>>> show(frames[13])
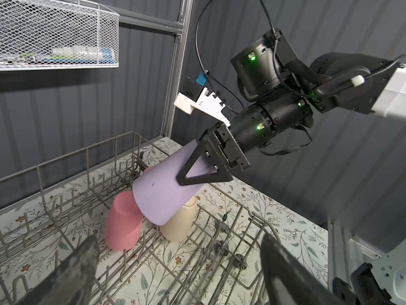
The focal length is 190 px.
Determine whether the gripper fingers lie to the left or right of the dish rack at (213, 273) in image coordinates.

left

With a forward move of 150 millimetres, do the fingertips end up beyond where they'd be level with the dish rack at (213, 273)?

no

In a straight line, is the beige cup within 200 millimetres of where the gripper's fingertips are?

no

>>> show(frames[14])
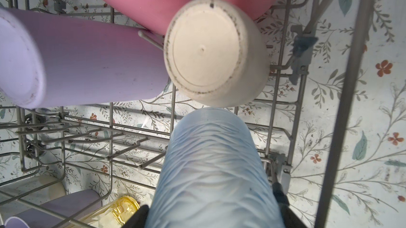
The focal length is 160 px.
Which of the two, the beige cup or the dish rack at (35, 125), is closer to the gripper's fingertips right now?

the beige cup

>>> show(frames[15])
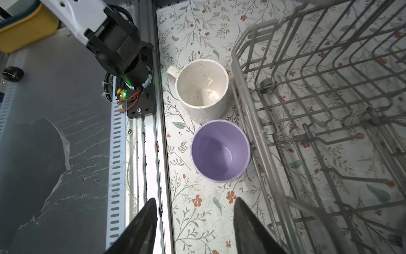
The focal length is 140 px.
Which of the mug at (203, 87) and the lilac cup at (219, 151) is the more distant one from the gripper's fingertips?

the mug

